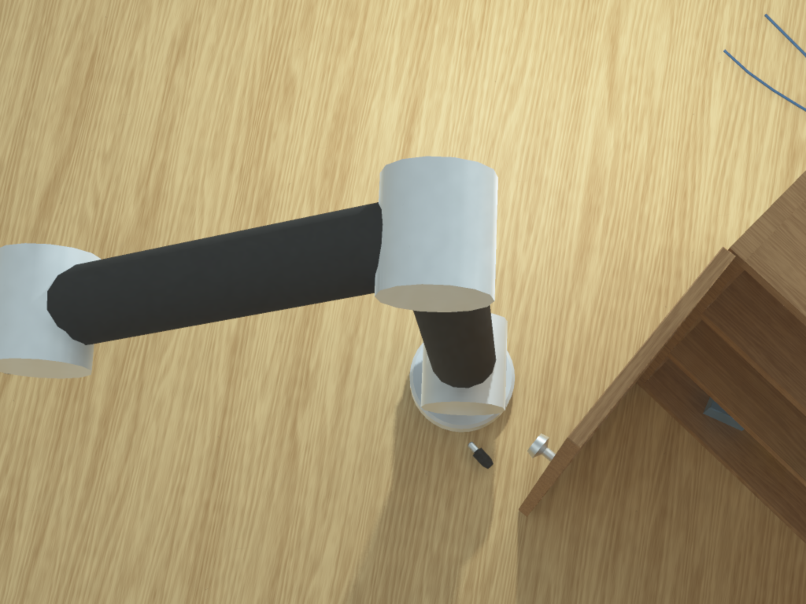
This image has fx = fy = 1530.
Q1. How far does the spot at pixel column 415, row 158 sit from the plug seen at column 480, row 455? (in meters) A rough figure will do. Leave out the unit.
A1. 0.7

Q2. does the plug seen at column 480, row 455 sit further than 0.93 meters away from the lens
A2. yes

Q3. The spot at pixel column 570, row 141 farther than the spot at pixel column 415, row 158 by? (in meters) A rough figure will do. Leave out the unit.
A3. 0.8

Q4. How far does the camera sit from the spot at pixel column 500, row 373? (in meters) A rough figure will do. Leave out the unit.
A4. 1.8

Q5. Find the distance between the spot at pixel column 500, row 373 and the spot at pixel column 14, row 487. (in meters) A rough figure will do. Leave out the unit.
A5. 0.6

Q6. The spot at pixel column 631, row 569 — depth? (in meters) A rough figure will do. Leave out the unit.
A6. 1.9

Q7. How far is the spot at pixel column 235, row 319 from where the picture was taken? (in meters) A rough figure will do. Leave out the unit.
A7. 2.0

